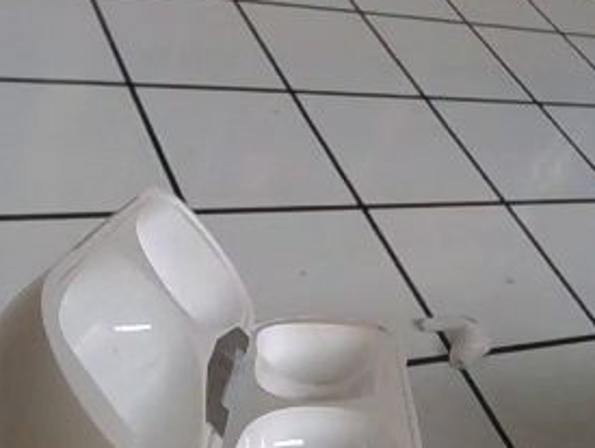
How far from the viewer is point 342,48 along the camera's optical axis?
1.887 feet

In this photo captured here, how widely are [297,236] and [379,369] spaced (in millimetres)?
321

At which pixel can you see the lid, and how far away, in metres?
(91, 362), 0.067 metres

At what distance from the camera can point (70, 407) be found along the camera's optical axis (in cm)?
6.0

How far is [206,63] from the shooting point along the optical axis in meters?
0.505

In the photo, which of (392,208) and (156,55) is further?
(156,55)

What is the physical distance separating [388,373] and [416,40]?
554 mm

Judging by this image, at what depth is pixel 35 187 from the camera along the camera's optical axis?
38.2 centimetres

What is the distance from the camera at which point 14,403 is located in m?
0.064

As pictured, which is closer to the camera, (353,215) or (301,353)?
(301,353)

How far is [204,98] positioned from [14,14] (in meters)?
0.115

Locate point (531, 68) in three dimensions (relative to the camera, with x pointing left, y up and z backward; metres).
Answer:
(-0.174, 0.115, -0.653)

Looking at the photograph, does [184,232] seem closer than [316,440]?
No

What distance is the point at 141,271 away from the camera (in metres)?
0.086

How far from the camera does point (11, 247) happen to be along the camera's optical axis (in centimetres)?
35.0

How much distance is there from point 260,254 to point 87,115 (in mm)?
116

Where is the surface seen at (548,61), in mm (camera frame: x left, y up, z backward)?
(-192, 124, -674)

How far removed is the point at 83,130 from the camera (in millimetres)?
422
